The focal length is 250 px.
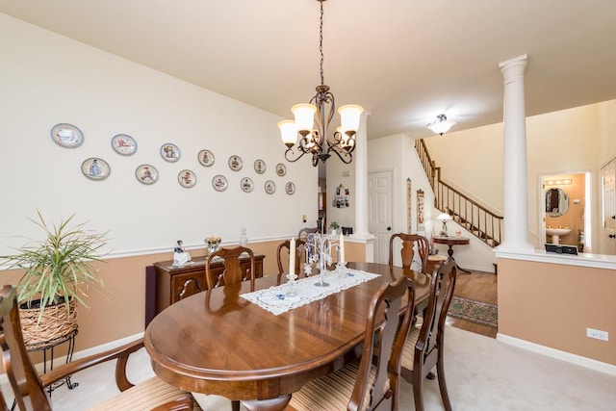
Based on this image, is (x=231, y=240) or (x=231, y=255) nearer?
(x=231, y=255)

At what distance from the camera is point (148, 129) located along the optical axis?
271 cm

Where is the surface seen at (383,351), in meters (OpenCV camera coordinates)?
(0.31, 0.60, 1.05)

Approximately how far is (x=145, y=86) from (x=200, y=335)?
8.96 feet

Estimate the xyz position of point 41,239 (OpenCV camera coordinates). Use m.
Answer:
(-2.23, 0.28, 2.12)

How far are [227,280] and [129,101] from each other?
6.92 ft

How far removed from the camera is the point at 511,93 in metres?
2.57

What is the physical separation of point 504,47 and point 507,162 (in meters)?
1.07

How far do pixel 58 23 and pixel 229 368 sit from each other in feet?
9.84

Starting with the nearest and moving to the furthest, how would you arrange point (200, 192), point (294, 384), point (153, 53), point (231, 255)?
point (294, 384), point (231, 255), point (153, 53), point (200, 192)

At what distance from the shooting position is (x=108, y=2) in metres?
1.88

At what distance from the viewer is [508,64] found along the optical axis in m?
2.56

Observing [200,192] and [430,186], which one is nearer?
[200,192]

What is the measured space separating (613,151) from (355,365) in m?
5.65

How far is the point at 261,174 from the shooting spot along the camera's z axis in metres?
3.71

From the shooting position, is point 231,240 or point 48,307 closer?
point 48,307

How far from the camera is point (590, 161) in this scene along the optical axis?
4.95 metres

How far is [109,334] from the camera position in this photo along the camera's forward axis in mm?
2424

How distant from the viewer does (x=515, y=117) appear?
8.38 feet

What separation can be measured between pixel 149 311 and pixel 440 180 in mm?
6836

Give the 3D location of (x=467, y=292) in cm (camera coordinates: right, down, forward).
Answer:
(256, 139, 407)

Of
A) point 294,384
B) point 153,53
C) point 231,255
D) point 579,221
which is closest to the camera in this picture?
point 294,384

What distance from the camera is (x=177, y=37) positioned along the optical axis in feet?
7.37
